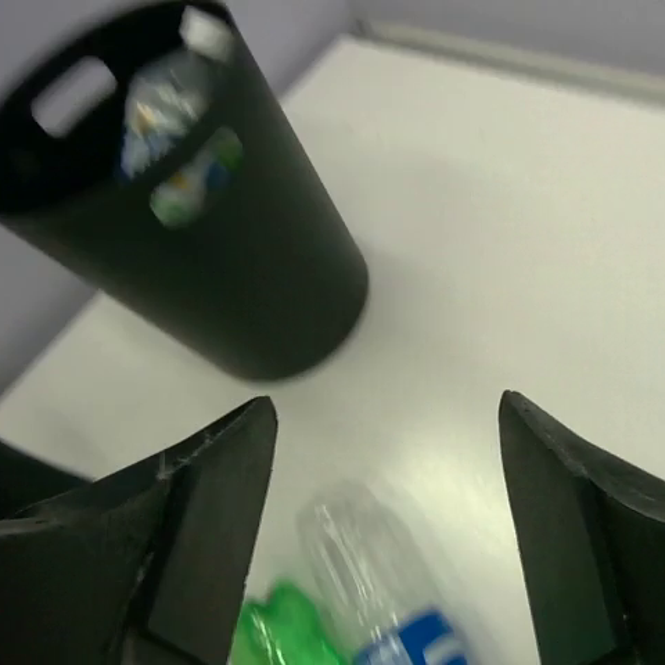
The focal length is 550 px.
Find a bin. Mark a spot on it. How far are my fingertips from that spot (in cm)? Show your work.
Where the fingertips would meet: at (386, 407), depth ≈ 14.9 cm
Bin: at (222, 262), depth ≈ 34.7 cm
Ahead = object depth − fingertip depth = 34.7 − 14.9 = 19.8 cm
Right of the fingertips ≈ -11.1 cm
Down from the fingertips ≈ -6.6 cm
Straight-line distance = √(ahead² + right² + down²) = √(19.8² + (-11.1)² + (-6.6)²) = 23.6 cm
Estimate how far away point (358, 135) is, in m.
0.623
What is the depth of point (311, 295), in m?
0.418
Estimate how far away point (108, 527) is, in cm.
6.8
